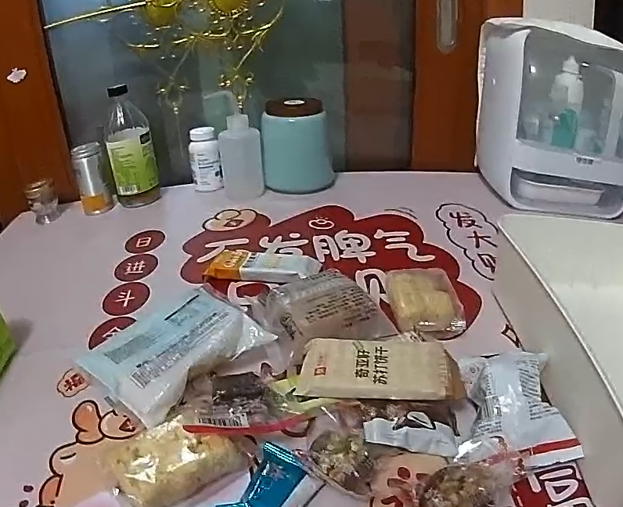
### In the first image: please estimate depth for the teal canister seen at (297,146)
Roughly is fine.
28 inches or so.

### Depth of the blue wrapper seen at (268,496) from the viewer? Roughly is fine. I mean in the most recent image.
About 11 inches from the camera.

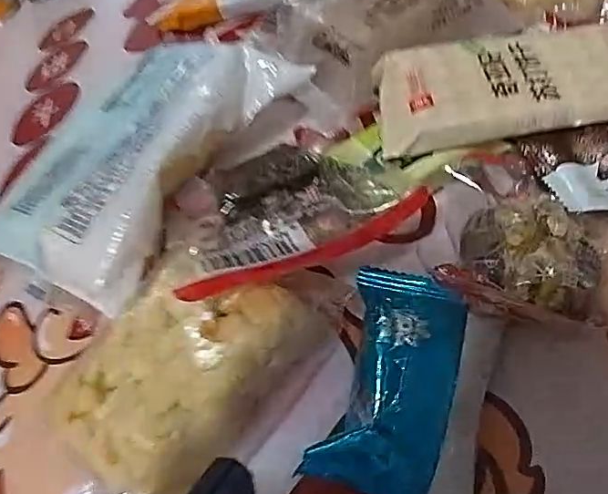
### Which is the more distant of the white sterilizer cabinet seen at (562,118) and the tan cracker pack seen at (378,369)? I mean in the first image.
The white sterilizer cabinet, I'd say.

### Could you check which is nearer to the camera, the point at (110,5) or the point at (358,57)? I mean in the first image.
the point at (110,5)

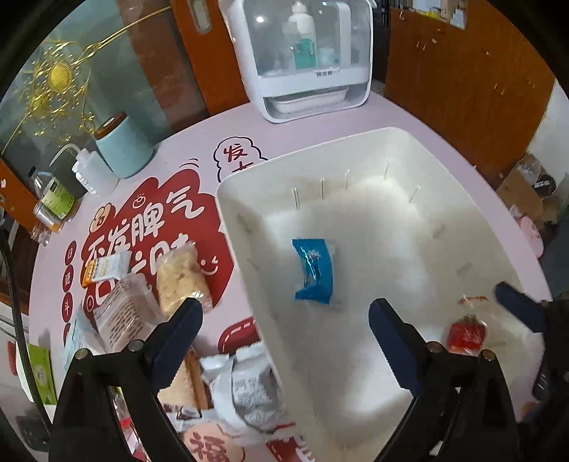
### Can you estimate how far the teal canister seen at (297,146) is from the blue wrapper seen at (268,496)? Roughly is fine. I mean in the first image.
About 21 inches apart.

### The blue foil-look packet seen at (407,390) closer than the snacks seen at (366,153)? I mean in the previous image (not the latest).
Yes.

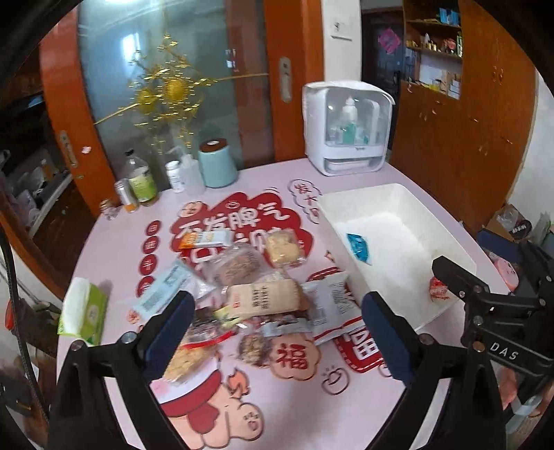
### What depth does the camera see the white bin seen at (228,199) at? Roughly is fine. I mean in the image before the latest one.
About 9 inches.

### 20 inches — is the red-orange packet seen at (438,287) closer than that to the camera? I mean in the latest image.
Yes.

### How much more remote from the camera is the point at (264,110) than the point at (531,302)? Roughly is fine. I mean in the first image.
Depth difference is 15 inches.

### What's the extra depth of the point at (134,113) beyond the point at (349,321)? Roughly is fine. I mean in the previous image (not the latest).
It's 7 inches deeper.

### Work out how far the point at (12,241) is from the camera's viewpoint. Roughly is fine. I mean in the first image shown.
The camera is 27 inches from the point at (12,241).

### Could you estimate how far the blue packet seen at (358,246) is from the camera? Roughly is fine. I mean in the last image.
Depth: 16 inches.

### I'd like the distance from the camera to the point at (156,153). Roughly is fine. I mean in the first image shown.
It's 32 inches away.

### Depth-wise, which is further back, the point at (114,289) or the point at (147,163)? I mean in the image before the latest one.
The point at (147,163).

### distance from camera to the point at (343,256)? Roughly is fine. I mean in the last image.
Depth: 14 inches.

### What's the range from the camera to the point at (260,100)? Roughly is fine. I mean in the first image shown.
It's 31 inches away.

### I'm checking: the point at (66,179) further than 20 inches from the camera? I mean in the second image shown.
No.

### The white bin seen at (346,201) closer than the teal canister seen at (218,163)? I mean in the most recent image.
Yes.

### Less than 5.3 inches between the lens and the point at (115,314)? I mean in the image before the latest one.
No.

